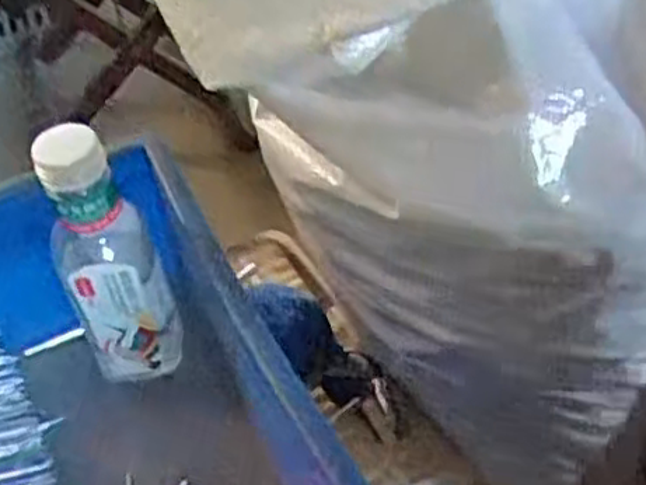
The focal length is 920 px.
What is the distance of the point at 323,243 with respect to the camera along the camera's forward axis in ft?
1.770

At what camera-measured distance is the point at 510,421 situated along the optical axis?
1.873 feet

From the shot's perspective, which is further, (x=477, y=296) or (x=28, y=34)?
(x=28, y=34)

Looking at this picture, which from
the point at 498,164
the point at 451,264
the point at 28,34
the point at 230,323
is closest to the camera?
the point at 498,164

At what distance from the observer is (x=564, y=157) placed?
416mm

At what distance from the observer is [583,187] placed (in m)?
0.414

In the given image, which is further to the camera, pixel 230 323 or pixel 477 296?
pixel 230 323

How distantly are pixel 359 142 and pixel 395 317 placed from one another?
0.149 m

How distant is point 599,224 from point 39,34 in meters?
1.398

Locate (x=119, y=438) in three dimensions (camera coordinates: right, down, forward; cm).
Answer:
(-15.0, 14.5, 68.6)

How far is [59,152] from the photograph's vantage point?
56.0 centimetres

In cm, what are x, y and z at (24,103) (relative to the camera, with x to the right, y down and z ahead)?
(-56.6, -26.5, 176.3)

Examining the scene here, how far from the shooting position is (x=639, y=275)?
44.4cm

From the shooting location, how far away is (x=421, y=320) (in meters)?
0.519

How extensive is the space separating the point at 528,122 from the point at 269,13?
0.417 ft

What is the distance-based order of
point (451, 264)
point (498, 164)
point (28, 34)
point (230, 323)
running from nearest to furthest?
point (498, 164), point (451, 264), point (230, 323), point (28, 34)

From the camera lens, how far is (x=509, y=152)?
1.344 feet

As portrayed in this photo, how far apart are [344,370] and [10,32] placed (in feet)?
3.927

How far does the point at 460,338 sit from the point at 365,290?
0.216 feet

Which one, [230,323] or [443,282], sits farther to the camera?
[230,323]

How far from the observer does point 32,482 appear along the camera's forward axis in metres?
0.618

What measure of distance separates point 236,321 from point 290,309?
0.164 metres

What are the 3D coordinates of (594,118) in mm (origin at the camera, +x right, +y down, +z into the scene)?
(125, -57, 420)
